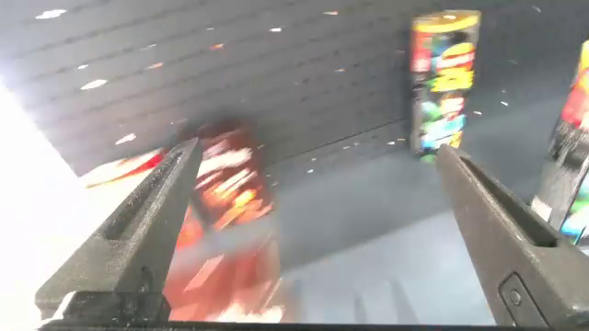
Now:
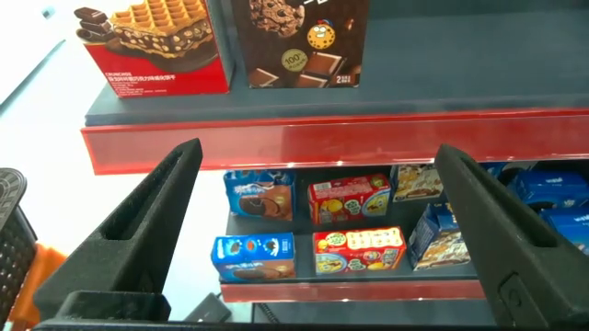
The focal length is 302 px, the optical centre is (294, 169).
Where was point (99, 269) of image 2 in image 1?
on the gripper
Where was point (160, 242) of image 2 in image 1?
on the gripper
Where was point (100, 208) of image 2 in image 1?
out of view
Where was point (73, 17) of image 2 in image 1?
out of view
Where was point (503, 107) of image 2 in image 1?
out of view
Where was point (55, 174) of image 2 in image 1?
out of view
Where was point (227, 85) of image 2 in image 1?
out of view
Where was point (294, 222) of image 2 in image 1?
out of view
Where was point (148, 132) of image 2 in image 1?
out of view
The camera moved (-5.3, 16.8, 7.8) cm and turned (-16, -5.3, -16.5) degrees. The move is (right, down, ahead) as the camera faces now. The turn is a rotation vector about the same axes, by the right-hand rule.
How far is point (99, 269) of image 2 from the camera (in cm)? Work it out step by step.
In image 1: it moves with the camera, so can't triangulate
Estimated depth ≈ 7.1 cm
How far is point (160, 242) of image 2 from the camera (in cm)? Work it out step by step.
In image 1: it moves with the camera, so can't triangulate
Estimated depth ≈ 9.1 cm
